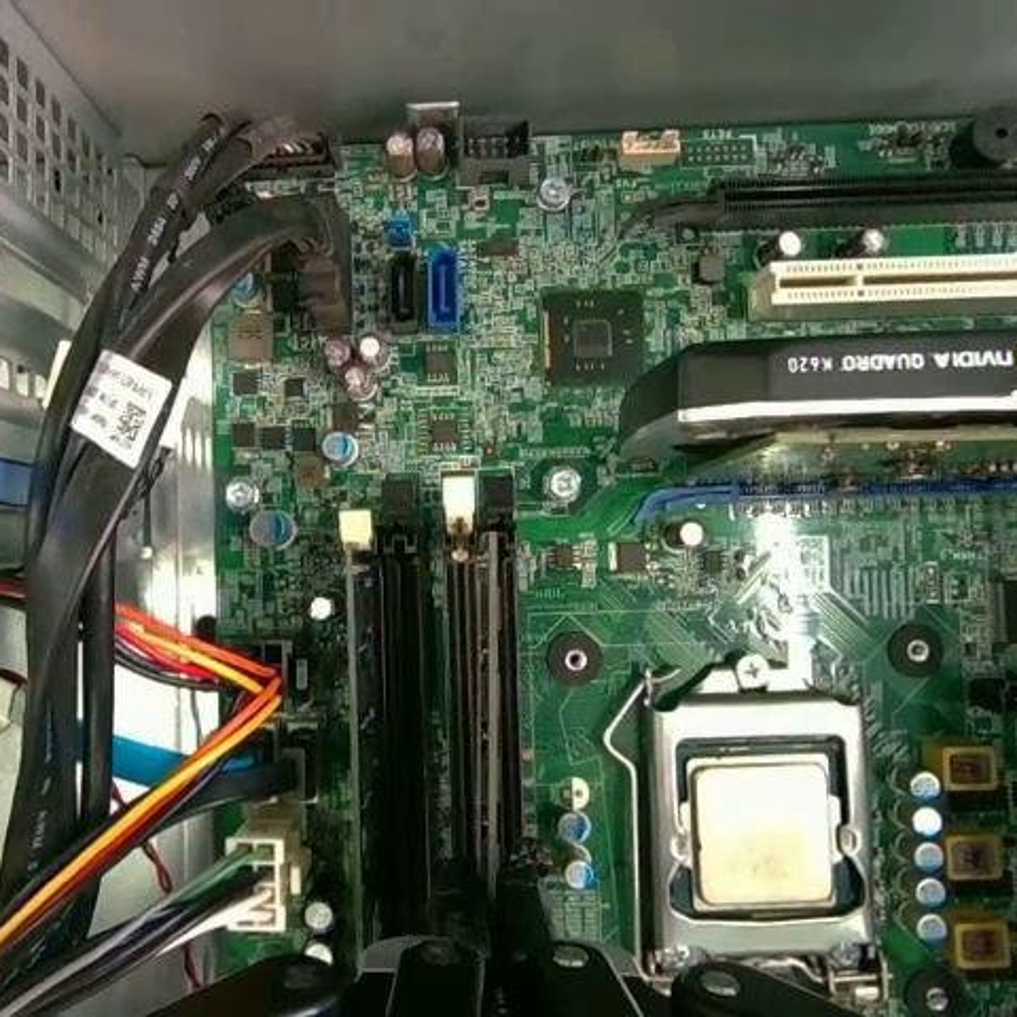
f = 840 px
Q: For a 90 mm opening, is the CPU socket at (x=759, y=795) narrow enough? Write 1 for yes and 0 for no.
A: 1
